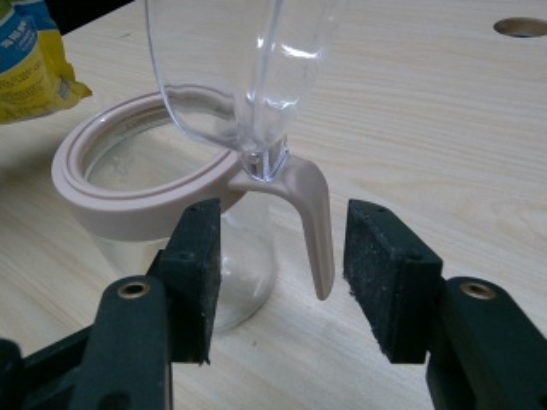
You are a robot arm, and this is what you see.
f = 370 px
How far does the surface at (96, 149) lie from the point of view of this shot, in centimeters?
That's 15.3 centimeters.
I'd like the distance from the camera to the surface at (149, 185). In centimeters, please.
Roughly 18.3 centimeters from the viewpoint.
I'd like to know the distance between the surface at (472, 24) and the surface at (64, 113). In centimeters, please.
Just about 42.5 centimeters.
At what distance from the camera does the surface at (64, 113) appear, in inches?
14.0 inches or so.
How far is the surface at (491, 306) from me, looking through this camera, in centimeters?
Estimated at 6.6 centimeters.
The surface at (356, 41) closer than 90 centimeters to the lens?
yes
